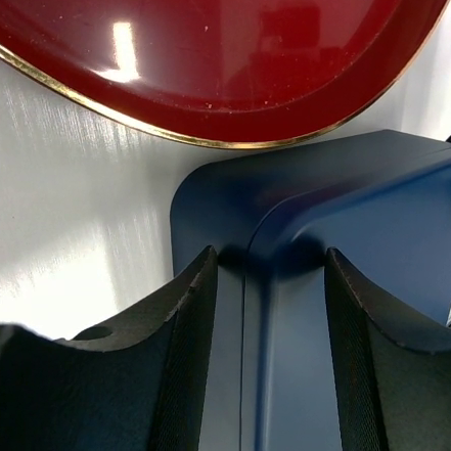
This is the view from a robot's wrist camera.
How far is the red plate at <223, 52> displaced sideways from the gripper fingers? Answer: 0.7 inches to the left.
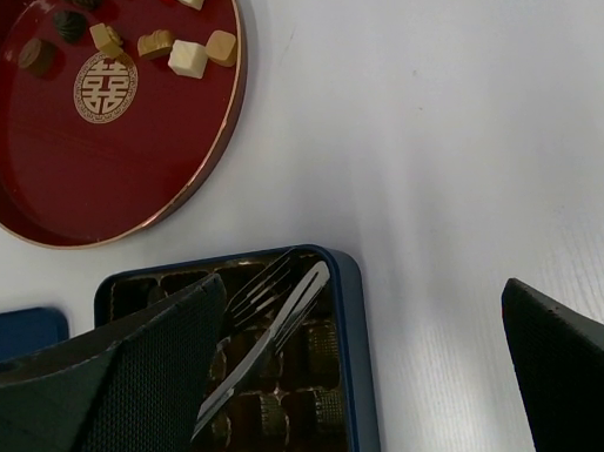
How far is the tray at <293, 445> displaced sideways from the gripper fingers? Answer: 1.8 inches to the left.
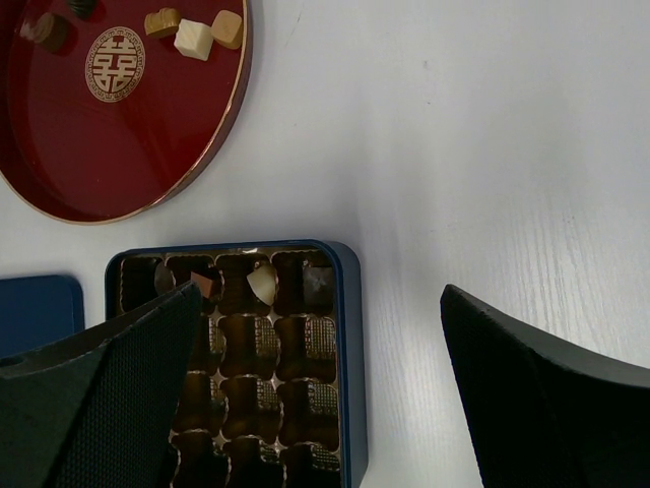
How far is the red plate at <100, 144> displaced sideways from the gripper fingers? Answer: 8.3 inches to the left.
